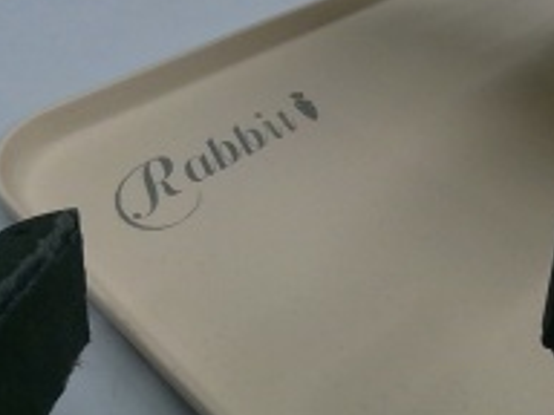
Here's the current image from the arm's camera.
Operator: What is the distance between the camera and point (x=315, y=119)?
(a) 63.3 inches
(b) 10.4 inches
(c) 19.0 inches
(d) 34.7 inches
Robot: (b)
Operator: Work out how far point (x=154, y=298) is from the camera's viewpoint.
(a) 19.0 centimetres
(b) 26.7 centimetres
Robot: (a)
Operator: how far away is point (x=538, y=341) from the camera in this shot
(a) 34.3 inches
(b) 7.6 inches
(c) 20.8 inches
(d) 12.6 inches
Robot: (b)
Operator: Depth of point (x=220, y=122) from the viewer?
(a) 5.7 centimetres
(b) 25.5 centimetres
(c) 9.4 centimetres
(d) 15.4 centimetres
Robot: (b)
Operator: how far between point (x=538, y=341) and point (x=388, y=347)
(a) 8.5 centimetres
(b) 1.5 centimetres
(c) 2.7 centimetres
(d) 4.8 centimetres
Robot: (d)
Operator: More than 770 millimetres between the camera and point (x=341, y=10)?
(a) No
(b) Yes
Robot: (a)
